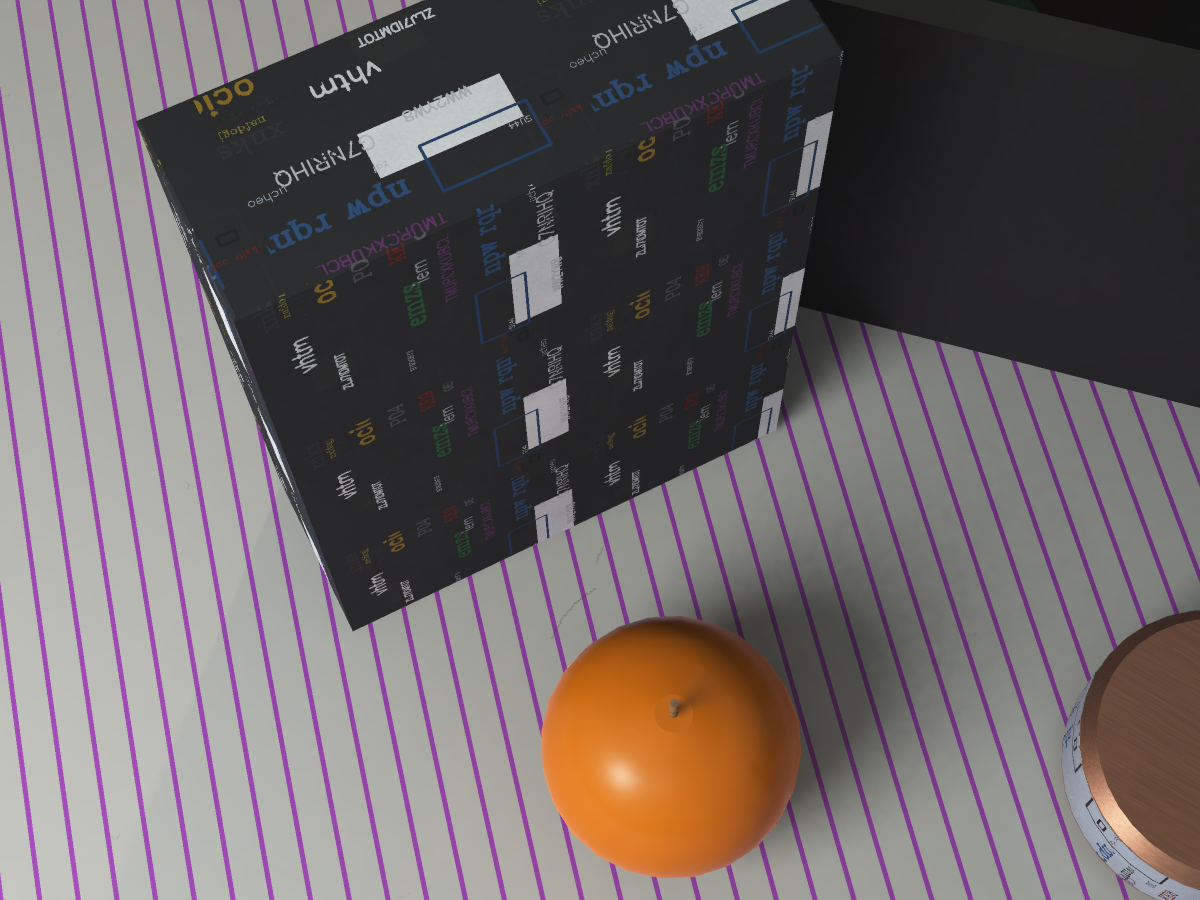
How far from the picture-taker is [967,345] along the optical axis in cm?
67.6

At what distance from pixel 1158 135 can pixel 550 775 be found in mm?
242

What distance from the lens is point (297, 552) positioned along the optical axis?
2.138 feet

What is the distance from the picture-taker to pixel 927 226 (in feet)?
2.02

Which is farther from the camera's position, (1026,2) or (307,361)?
(1026,2)

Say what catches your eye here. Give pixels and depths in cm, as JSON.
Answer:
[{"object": "box", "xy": [504, 262], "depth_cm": 47.7}]

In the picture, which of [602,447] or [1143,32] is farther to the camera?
[1143,32]

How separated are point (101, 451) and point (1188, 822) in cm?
35.6

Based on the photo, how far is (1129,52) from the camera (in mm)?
522

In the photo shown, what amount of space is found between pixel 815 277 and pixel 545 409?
14.0 cm

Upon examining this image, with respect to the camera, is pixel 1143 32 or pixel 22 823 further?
pixel 1143 32

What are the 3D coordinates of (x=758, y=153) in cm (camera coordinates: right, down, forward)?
(3.8, -7.1, 49.1)

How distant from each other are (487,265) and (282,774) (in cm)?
21.8

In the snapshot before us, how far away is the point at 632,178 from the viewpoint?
1.547 feet

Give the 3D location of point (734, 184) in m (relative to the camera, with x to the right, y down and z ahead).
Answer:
(0.033, -0.065, 0.499)

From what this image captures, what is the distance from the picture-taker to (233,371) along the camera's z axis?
0.68m

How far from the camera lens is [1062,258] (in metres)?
0.61

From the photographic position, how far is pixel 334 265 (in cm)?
44.6
